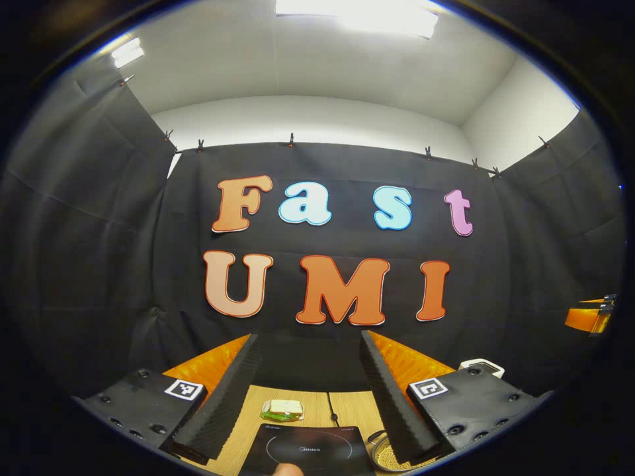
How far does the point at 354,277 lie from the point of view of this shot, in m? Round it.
0.81 meters
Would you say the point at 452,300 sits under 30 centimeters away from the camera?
no
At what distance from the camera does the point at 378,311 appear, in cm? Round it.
76 centimeters
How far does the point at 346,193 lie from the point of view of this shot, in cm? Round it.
97 centimeters
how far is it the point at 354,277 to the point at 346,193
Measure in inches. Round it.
18 inches
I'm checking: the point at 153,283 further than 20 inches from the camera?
yes
